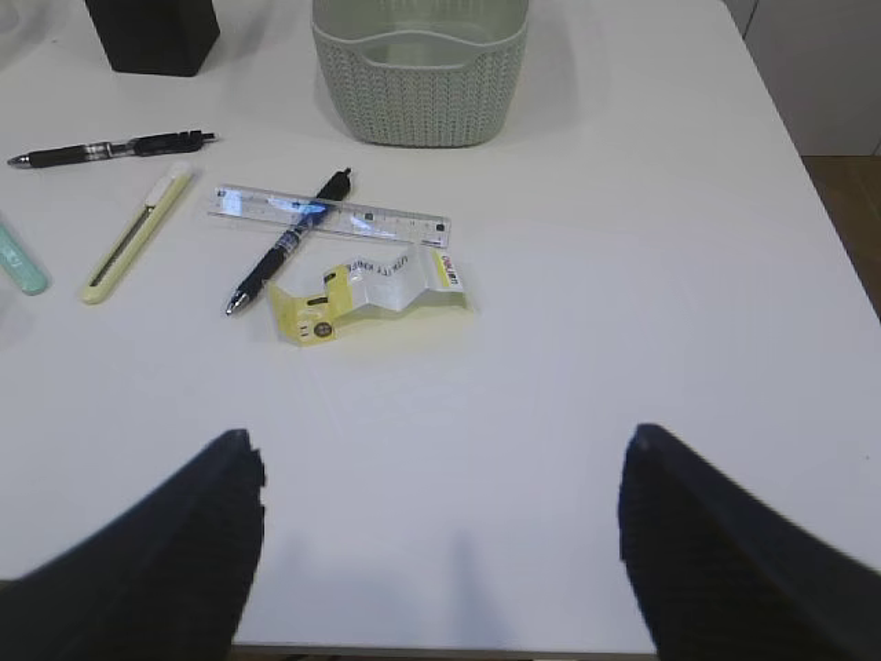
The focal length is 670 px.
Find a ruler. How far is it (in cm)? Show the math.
Pixel: (258, 205)
Edges: (210, 198), (449, 234)
Apparent size = √((449 - 210)² + (234 - 198)²) = 242 px
Actual size ≈ 17.3 cm
Depth = focal length · actual size / apparent size = 670 · 17.3 / 242 = 47.9 cm
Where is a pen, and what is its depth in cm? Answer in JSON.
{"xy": [335, 192], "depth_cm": 47.7}
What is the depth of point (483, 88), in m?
0.467
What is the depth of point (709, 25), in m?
0.628
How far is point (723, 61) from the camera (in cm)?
59.1
